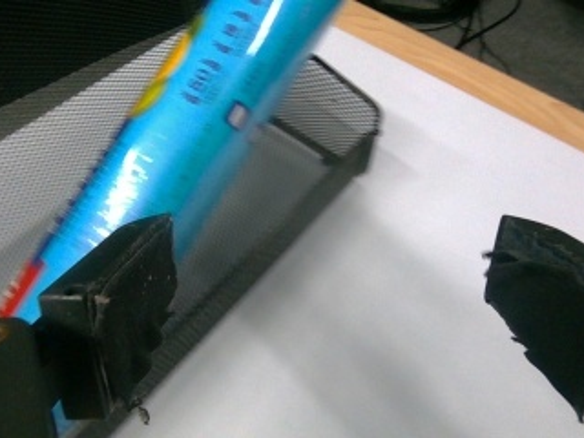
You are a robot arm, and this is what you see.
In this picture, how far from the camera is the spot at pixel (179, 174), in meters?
Approx. 0.171m
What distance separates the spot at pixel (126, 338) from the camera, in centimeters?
Approx. 7.2cm
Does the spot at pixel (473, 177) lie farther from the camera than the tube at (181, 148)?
Yes
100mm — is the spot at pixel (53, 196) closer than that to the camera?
No
